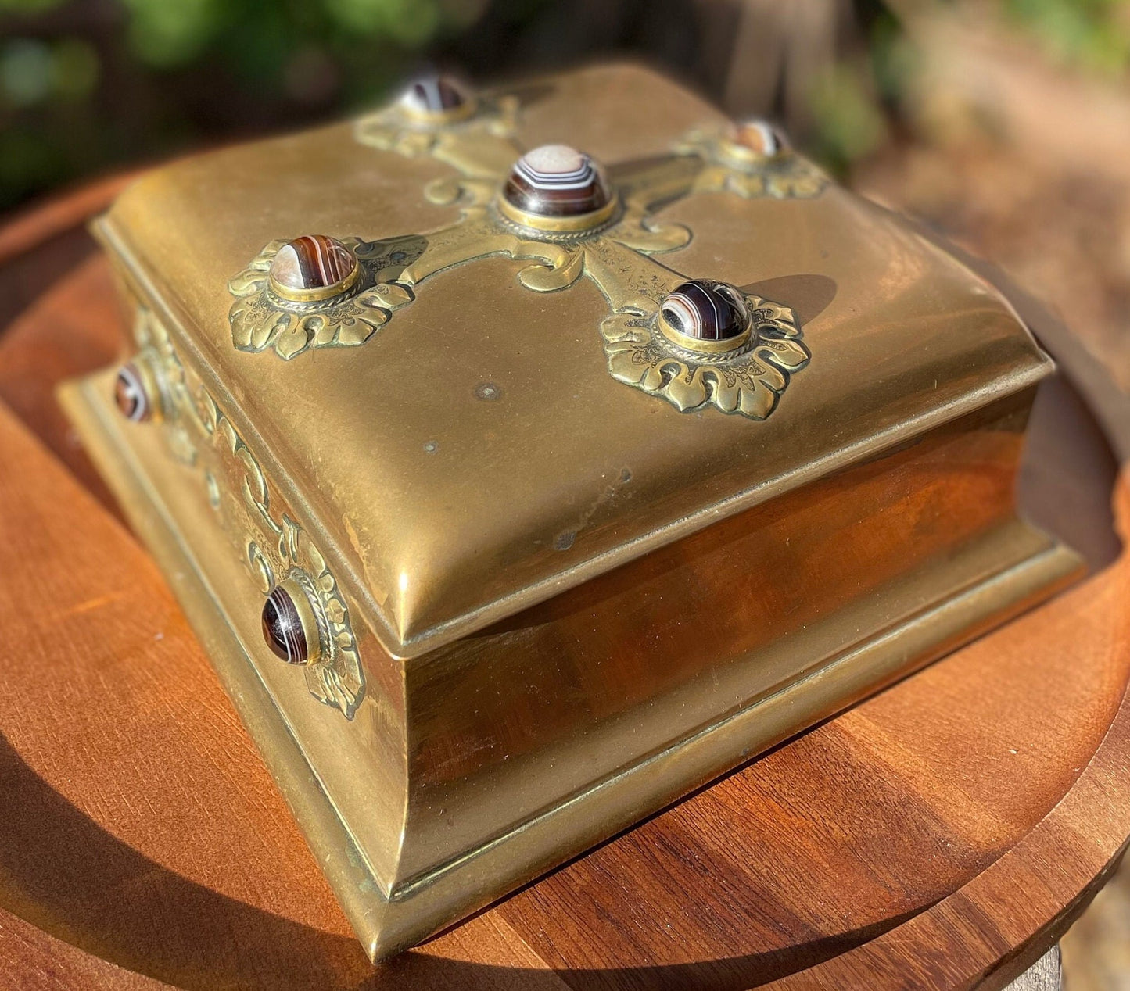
The photo places the brass box base near x=616, y=792 at a depth of 34 cm.
The brass bezel setting near x=558, y=221 is at a depth of 35 cm.
In the real scene, the brass bezel setting near x=558, y=221 and the foliate brass ornament near x=256, y=517 are separated by 9 cm, point to point.
As the crow flies, the brass box base near x=616, y=792 to the dark brown agate stone near x=556, y=183 is 12 cm.
From point x=1012, y=731 to point x=354, y=285 it is 16 cm.
The foliate brass ornament near x=256, y=517 appears at a camera distance of 35 cm.
Checking point x=647, y=456 against point x=1012, y=731, the farther from the camera turns out to be point x=1012, y=731.
The real-world distance between point x=647, y=456 and point x=1128, y=799 is approximately 12 cm.
